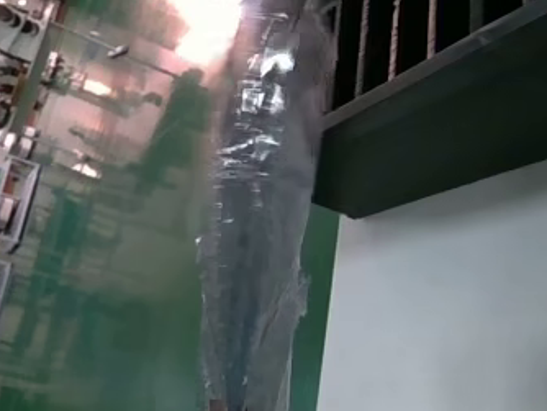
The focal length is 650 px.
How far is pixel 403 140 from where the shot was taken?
0.508 m

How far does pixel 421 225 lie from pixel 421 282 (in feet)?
0.177

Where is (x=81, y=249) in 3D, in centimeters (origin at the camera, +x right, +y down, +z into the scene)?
(-144.9, 33.3, 473.0)

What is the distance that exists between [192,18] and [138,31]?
1.210 m

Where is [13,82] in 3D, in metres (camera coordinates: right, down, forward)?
(-1.868, -0.885, 4.435)

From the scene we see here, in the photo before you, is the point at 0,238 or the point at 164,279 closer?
the point at 164,279

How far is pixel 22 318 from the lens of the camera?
553.8 centimetres

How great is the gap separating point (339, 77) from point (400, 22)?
0.076m

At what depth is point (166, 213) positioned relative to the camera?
3548mm

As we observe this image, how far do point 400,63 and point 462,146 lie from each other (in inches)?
3.14

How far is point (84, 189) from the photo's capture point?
5135 millimetres

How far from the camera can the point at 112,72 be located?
5439 mm

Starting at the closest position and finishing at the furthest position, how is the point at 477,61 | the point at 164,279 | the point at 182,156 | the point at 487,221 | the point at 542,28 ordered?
the point at 542,28 < the point at 477,61 < the point at 487,221 < the point at 164,279 < the point at 182,156

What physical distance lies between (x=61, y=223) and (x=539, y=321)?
5337 millimetres

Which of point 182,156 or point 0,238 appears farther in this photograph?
point 0,238

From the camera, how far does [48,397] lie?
4.275 metres

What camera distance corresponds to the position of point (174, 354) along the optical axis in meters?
2.978

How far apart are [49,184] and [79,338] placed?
2.549 metres

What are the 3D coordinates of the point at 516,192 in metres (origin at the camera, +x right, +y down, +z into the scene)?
(0.190, -0.011, 0.529)

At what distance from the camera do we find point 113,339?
143.42 inches

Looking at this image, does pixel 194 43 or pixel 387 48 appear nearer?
pixel 387 48

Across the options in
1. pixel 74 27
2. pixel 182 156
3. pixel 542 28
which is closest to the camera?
pixel 542 28

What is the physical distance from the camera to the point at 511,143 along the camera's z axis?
1.633 feet
